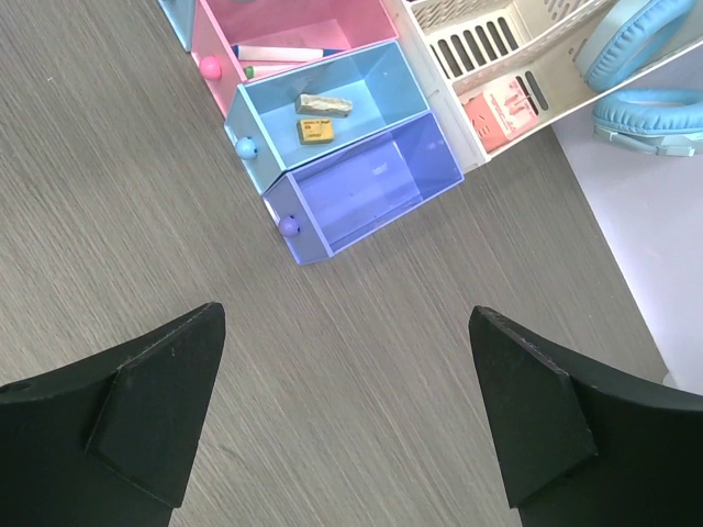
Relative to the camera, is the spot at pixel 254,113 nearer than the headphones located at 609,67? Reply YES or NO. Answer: YES
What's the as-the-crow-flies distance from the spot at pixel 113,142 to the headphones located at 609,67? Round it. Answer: around 0.47 m
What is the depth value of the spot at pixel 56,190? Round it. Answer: around 0.33 m
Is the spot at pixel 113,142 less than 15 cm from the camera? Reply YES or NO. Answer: NO
